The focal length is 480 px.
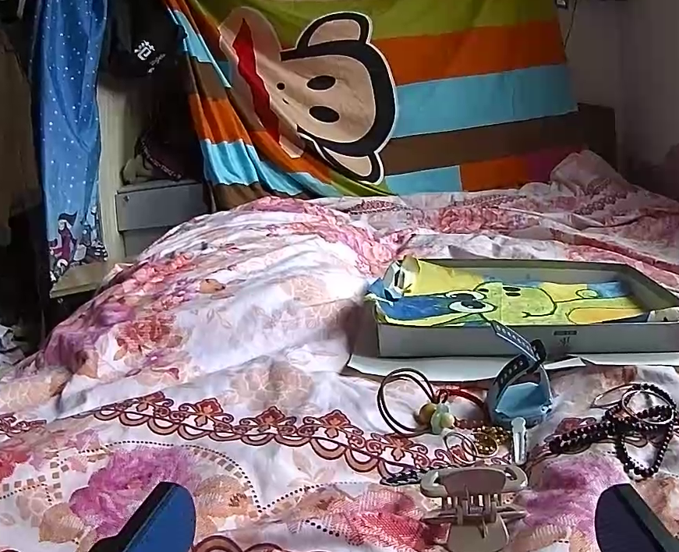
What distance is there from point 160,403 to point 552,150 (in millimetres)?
1802

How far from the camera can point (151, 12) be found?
4.368ft

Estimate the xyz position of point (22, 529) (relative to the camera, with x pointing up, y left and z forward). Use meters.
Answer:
(-0.144, 0.205, 0.220)

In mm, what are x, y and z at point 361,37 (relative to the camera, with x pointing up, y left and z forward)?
(904, -57, 1649)

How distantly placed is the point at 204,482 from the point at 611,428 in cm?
28.5

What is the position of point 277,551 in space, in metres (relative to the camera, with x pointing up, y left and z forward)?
(-0.132, 0.033, 0.205)

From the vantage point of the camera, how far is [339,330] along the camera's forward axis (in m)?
0.510

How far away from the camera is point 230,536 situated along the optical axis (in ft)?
0.698

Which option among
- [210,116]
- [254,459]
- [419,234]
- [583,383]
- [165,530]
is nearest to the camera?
[165,530]

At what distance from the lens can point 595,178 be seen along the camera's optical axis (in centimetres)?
152.3

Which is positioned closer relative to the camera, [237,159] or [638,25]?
[237,159]

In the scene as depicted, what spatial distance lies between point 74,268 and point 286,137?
0.832m

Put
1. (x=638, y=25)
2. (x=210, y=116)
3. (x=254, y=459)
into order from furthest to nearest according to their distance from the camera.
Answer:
(x=638, y=25)
(x=210, y=116)
(x=254, y=459)

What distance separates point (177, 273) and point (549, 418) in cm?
49.2

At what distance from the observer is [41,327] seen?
4.008 ft

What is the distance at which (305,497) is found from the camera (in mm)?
273

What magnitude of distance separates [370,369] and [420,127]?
1.507m

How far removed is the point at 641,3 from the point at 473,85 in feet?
2.880

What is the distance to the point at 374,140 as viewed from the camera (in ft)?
5.791

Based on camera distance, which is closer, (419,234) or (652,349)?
(652,349)

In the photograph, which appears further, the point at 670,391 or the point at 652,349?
the point at 652,349

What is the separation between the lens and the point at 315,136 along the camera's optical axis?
169.1 cm

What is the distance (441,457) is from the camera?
12.96 inches
